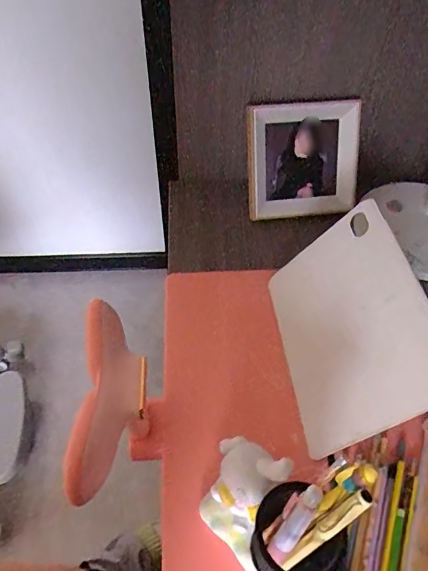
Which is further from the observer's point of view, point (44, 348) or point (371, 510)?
point (44, 348)

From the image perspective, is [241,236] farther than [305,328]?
Yes

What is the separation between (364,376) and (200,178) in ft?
1.46

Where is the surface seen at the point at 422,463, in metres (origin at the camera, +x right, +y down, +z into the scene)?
(0.232, 0.198, 0.494)

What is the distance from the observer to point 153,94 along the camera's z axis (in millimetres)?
749

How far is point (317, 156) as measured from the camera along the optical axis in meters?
0.76

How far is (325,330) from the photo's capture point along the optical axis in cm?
56.0

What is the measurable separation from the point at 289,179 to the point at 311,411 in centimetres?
41.0

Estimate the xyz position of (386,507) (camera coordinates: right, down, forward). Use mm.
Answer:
(178, 229, 459)

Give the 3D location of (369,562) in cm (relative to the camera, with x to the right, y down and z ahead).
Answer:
(14.9, 26.5, 42.5)

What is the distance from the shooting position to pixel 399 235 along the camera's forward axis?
2.477ft

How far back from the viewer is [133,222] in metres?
1.50

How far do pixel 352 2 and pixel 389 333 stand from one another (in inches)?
18.44

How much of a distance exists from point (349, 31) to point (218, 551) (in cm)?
74.9

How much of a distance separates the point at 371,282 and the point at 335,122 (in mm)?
338

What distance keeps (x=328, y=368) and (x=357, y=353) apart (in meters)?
0.04

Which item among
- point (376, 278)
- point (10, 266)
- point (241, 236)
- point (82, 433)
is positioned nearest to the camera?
point (82, 433)

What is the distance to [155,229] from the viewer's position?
5.078 feet

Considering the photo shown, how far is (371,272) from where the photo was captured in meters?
0.54

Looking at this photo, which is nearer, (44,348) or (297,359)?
(297,359)

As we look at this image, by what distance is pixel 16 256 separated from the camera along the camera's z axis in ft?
5.17

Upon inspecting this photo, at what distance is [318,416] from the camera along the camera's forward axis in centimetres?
50.7

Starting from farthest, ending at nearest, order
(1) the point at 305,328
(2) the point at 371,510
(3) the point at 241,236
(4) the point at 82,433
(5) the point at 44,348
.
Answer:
(5) the point at 44,348, (3) the point at 241,236, (1) the point at 305,328, (2) the point at 371,510, (4) the point at 82,433
